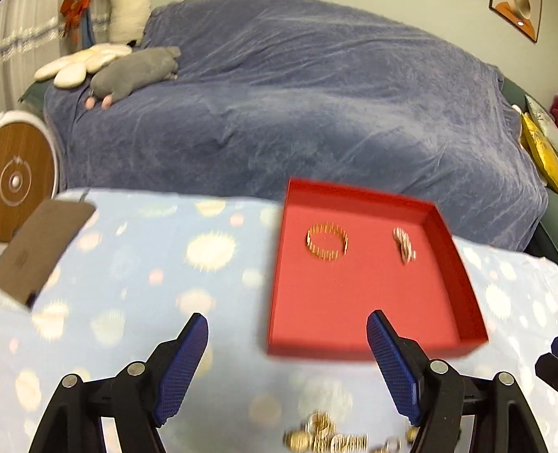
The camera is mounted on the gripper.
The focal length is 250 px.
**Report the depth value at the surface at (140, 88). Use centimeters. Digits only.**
84.7

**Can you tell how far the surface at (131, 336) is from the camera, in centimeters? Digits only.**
21.9

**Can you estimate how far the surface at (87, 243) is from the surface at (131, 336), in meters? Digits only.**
0.178

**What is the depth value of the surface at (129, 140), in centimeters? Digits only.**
74.9

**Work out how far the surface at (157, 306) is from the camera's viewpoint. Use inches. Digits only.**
9.8

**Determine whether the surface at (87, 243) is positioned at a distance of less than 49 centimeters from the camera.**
yes

